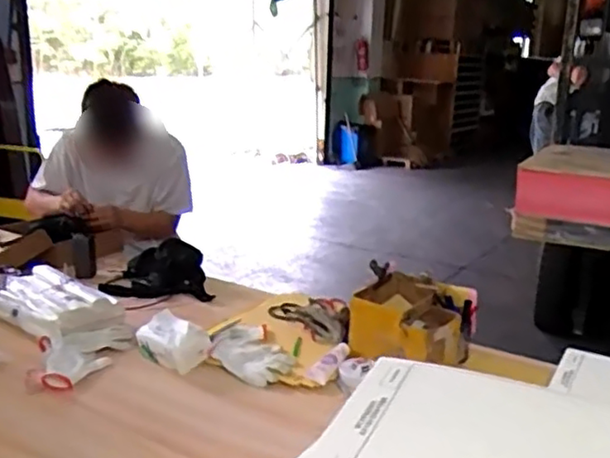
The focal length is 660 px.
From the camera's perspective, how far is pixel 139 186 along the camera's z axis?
240.8 cm

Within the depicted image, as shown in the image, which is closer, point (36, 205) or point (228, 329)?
point (228, 329)

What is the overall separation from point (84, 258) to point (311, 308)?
80.4cm

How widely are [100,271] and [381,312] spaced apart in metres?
0.984

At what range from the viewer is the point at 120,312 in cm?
158.4

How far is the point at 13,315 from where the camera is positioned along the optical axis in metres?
1.591

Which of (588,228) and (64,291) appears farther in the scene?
(588,228)

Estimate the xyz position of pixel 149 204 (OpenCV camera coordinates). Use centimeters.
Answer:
(-56.4, -8.6, 240.2)

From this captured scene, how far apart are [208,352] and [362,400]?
0.944 m

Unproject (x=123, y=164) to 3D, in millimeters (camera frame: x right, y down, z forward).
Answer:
(-652, -231, 2390)

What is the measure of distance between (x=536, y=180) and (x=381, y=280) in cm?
114.6

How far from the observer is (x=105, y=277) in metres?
1.965

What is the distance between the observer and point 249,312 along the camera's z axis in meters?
1.679

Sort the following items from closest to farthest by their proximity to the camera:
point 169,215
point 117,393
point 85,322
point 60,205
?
point 117,393 → point 85,322 → point 60,205 → point 169,215

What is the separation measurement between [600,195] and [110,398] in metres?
1.785

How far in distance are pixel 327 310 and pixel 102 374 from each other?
51.9 cm

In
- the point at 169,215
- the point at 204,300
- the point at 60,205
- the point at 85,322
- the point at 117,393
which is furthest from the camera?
the point at 169,215

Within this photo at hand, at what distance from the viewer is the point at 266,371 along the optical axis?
53.90 inches

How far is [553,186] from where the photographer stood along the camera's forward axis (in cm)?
236.4

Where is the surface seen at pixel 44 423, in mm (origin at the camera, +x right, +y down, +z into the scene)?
(-499, 373, 1261)

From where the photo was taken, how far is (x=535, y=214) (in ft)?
7.968

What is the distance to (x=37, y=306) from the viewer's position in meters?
1.545

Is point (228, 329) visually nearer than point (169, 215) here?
Yes
